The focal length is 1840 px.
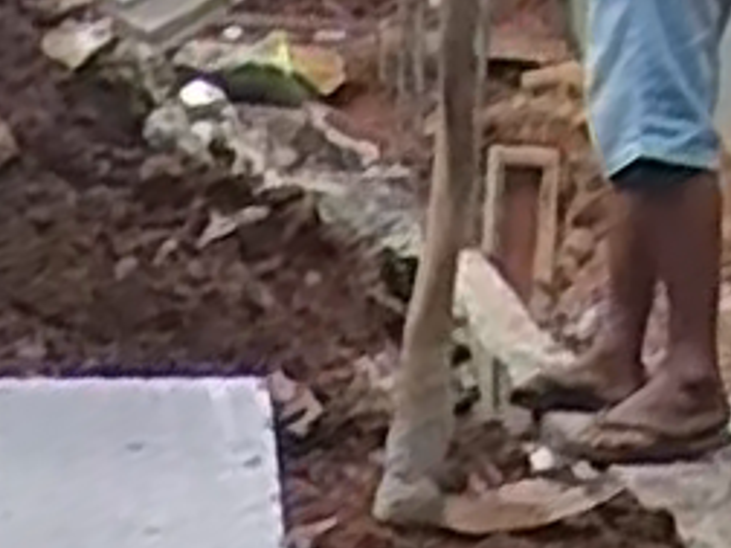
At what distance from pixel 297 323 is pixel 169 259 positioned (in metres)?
0.17

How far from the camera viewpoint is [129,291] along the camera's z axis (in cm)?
217.9

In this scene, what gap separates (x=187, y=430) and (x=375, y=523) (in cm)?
96.0

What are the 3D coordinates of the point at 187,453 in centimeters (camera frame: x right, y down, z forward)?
(-7.7, 7.9, 82.1)

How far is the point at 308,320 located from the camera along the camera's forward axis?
88.03 inches

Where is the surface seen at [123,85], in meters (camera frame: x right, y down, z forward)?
(-0.325, -0.255, 2.534)

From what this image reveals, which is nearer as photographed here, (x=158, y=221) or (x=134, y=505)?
(x=134, y=505)

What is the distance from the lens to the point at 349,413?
2.05m

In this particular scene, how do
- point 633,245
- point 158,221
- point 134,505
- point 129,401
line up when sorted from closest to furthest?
1. point 134,505
2. point 129,401
3. point 158,221
4. point 633,245

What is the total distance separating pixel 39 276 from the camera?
209.8 cm

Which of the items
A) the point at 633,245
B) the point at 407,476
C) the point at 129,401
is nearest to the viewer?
the point at 129,401

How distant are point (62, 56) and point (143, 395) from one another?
1.63 meters

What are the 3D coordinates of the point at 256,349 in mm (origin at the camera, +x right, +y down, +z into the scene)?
(-125, 88, 2173)

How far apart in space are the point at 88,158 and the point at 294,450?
21.97 inches

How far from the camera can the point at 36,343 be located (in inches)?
80.60

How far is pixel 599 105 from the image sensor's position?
266.2 cm

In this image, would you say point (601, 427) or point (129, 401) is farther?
point (601, 427)

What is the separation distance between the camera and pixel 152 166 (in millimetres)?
2411

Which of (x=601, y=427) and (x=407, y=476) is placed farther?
(x=601, y=427)

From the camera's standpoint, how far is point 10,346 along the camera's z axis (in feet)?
6.64

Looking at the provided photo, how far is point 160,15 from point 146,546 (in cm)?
218.7

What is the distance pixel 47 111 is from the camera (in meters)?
2.35

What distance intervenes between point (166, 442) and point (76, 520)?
3.64 inches
